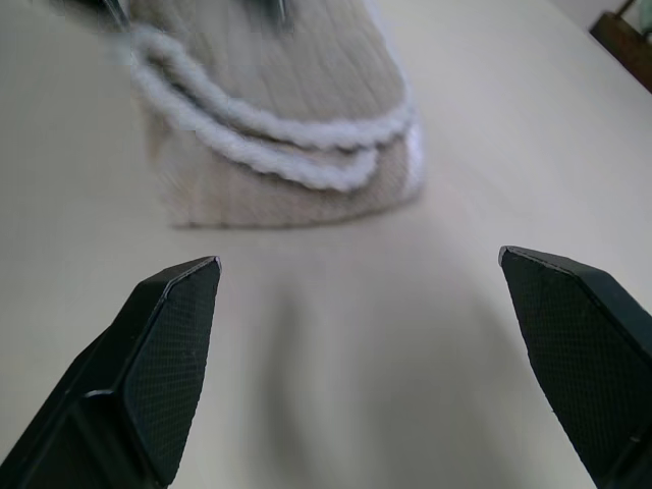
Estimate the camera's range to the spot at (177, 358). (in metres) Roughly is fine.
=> 0.07 meters
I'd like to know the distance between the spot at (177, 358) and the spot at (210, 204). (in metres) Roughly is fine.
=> 0.10 meters
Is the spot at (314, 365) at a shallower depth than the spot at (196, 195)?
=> yes
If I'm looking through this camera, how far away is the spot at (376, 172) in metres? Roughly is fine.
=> 0.19 meters
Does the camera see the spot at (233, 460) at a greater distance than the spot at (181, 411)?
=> yes
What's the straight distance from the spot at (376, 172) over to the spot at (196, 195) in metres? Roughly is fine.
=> 0.08 meters
